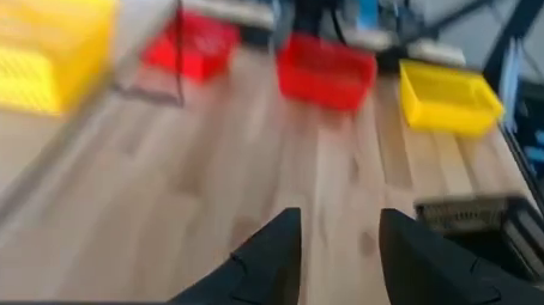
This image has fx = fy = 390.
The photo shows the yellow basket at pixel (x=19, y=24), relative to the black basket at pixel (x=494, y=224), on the left.
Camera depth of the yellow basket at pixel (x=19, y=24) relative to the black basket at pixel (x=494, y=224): closer.
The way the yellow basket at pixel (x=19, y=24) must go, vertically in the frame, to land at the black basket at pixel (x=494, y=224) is down.
